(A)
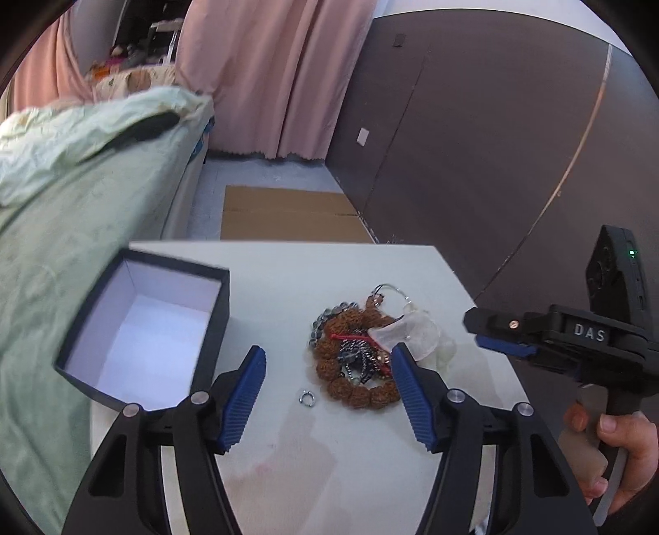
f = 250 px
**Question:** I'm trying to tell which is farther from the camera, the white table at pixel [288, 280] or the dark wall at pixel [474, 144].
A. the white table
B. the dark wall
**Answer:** B.

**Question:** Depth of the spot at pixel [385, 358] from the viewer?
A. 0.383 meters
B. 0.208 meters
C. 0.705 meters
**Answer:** B.

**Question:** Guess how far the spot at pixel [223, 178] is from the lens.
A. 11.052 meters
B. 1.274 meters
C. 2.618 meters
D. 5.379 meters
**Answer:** B.

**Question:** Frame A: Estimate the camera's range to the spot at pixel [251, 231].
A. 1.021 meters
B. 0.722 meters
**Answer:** A.

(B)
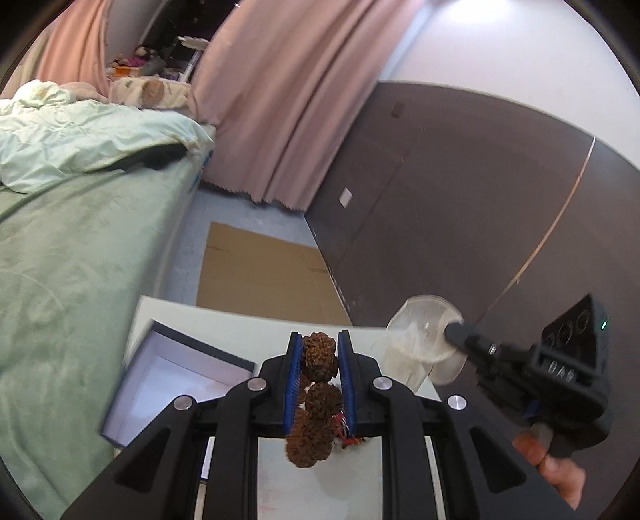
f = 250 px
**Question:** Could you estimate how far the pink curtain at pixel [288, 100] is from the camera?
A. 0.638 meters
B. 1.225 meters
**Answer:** B.

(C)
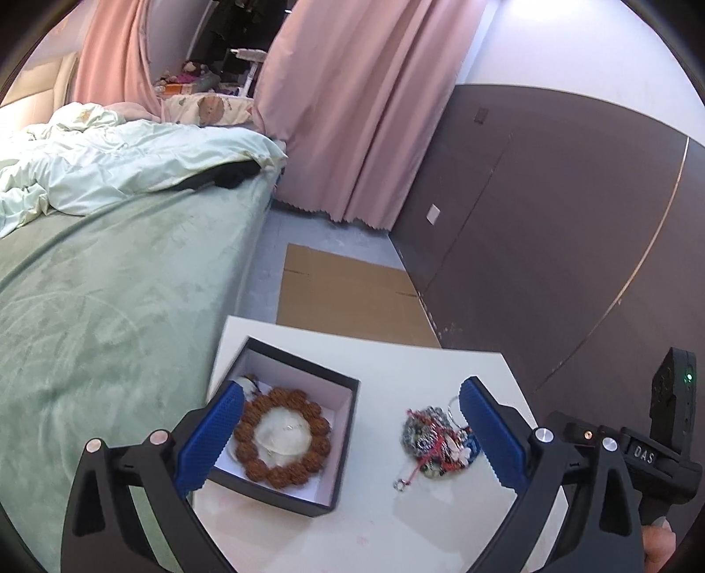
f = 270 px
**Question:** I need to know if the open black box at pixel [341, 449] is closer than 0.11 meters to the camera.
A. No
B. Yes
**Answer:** A.

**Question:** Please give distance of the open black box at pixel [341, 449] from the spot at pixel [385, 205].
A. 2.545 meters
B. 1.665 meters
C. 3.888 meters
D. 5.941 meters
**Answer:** B.

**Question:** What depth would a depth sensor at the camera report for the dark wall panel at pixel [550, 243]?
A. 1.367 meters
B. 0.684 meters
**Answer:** B.

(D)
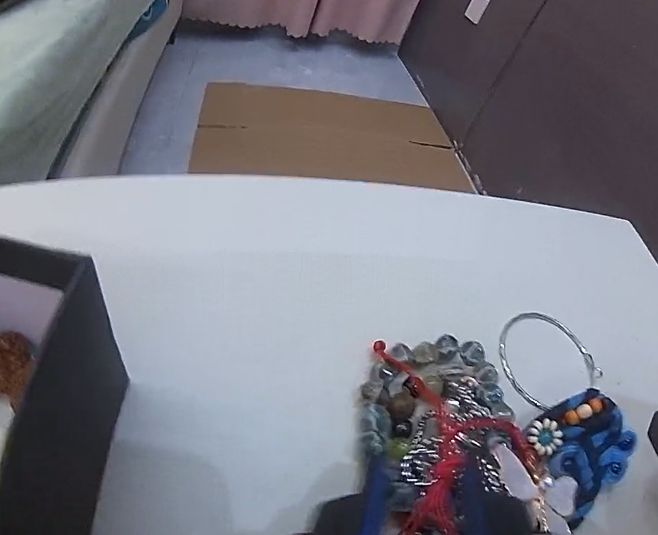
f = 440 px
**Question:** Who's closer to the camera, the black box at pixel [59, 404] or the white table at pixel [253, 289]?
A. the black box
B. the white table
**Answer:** A.

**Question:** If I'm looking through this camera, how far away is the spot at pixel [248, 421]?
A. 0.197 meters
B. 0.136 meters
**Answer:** B.

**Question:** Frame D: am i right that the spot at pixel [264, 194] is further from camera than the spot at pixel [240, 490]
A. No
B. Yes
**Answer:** B.

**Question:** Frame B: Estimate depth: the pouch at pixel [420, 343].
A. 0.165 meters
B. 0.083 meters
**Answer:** A.

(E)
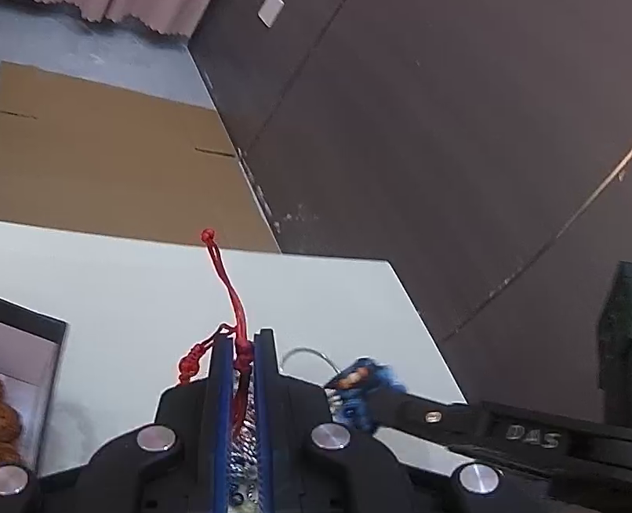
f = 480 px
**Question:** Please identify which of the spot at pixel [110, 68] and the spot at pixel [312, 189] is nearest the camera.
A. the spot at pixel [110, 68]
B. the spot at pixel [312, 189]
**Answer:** B.

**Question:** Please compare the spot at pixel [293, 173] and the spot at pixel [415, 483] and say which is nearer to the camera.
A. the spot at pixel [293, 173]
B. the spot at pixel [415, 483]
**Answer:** B.

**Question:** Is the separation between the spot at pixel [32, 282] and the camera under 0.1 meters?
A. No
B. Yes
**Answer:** A.

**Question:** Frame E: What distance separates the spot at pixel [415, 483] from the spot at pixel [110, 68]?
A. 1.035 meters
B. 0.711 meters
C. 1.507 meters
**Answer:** C.

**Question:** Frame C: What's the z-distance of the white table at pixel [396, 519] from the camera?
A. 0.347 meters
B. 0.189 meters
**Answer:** B.

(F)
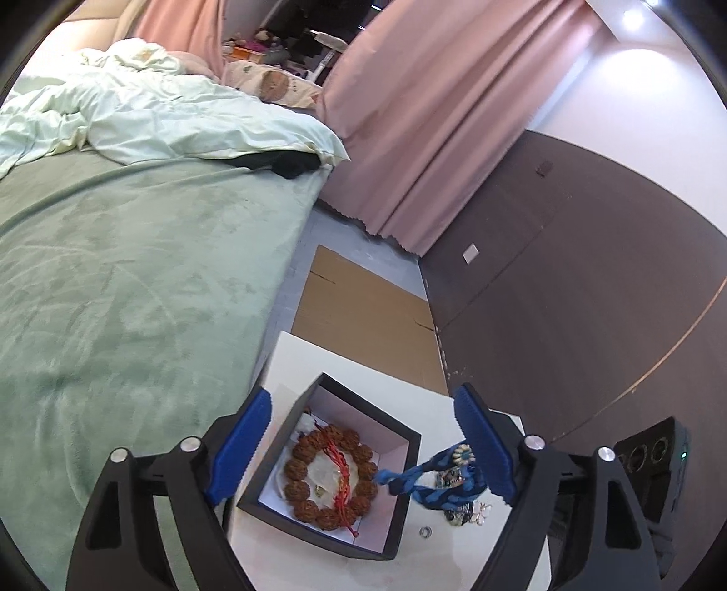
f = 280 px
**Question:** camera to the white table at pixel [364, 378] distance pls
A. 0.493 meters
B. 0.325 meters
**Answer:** B.

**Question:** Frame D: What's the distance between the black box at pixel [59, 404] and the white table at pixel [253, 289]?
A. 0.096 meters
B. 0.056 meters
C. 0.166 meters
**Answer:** A.

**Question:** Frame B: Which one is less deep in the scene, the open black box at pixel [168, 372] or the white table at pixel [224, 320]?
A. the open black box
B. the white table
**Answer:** A.

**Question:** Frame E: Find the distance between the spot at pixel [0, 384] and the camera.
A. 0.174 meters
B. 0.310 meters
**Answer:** A.

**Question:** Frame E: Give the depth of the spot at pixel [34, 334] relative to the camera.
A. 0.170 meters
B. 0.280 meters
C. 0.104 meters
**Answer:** A.

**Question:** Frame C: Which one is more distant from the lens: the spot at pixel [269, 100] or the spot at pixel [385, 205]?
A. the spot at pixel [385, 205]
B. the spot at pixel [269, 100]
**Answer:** A.

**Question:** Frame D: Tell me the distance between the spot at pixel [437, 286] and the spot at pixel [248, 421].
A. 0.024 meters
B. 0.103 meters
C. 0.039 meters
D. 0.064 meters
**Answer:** B.

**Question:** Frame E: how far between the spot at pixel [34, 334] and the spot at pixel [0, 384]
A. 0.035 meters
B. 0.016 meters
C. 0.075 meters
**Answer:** A.

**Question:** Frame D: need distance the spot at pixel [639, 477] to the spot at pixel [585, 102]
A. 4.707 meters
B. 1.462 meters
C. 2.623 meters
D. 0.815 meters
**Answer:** D.

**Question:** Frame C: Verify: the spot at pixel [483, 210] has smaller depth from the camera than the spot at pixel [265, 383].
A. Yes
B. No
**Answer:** B.

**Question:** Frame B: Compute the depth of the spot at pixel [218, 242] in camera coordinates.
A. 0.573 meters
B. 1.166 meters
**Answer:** B.

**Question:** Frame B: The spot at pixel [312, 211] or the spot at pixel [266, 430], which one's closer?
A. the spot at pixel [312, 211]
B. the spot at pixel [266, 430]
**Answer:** B.

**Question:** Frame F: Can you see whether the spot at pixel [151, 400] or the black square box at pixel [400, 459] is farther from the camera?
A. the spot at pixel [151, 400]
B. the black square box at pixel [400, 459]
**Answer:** B.

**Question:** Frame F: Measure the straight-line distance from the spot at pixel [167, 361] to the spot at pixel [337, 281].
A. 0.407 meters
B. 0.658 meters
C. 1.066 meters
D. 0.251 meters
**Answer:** C.

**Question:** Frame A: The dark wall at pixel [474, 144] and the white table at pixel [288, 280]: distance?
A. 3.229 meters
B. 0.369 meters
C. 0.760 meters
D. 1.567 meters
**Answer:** C.

